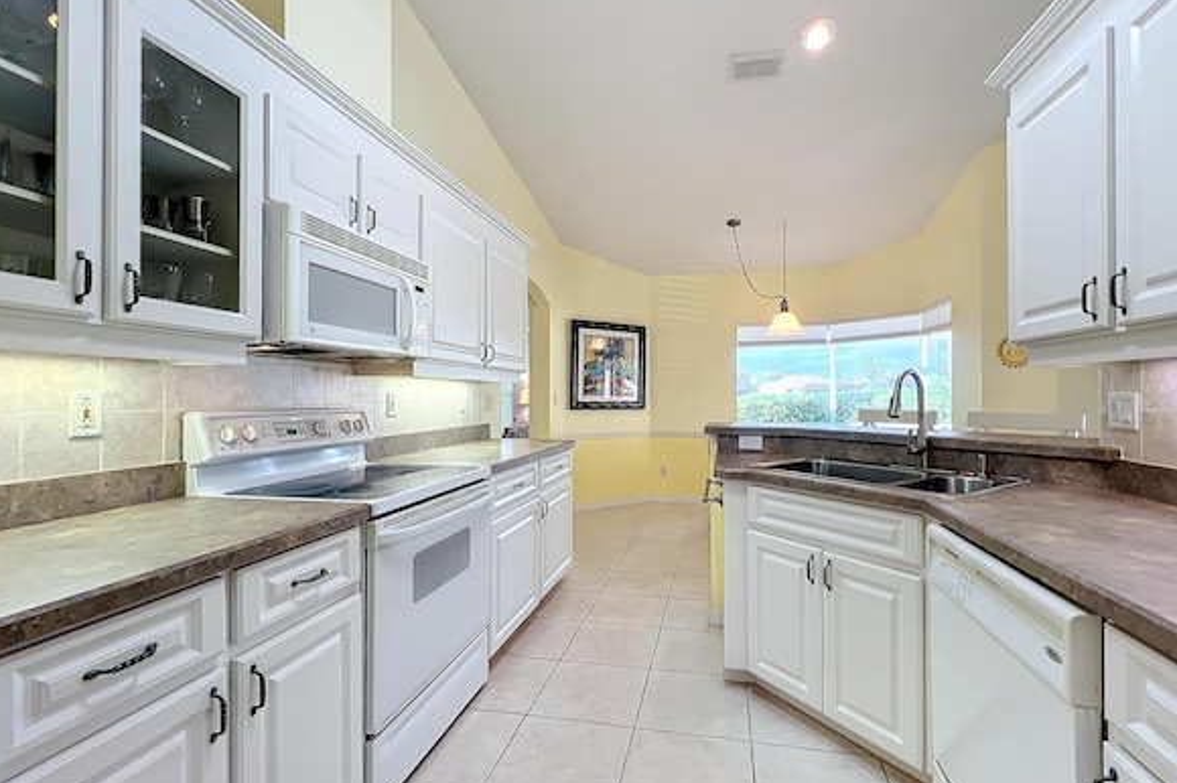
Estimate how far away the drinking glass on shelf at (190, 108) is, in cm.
141.5
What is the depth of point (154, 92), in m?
1.294
